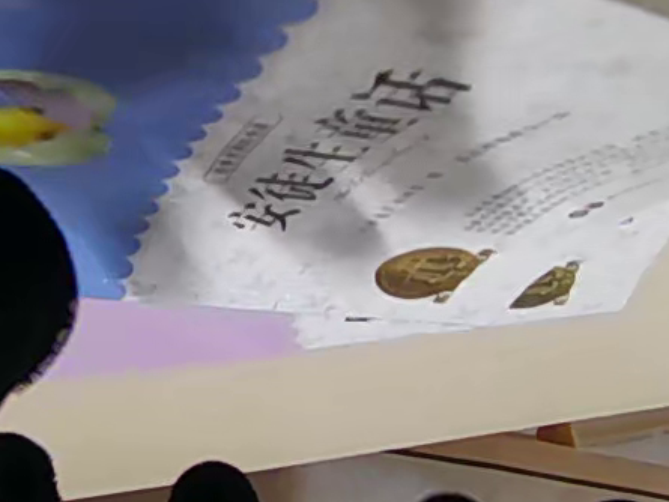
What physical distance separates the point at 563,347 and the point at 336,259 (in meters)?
0.175

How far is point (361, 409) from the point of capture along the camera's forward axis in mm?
389

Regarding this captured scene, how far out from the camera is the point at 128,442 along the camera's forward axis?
1.336 ft

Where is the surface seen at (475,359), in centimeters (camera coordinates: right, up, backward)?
(5.8, -4.5, -34.5)

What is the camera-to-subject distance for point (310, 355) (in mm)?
324

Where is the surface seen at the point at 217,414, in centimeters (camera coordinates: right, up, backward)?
(-5.5, -7.6, -38.0)

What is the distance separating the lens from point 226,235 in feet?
0.603

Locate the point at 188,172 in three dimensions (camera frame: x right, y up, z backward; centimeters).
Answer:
(-2.9, 1.6, -16.3)

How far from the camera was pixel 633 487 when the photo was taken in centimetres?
50.8

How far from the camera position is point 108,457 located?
0.426m

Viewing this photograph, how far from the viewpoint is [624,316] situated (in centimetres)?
32.1

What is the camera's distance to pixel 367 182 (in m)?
0.173

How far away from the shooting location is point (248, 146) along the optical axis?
16.0cm

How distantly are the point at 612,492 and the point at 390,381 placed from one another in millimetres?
229
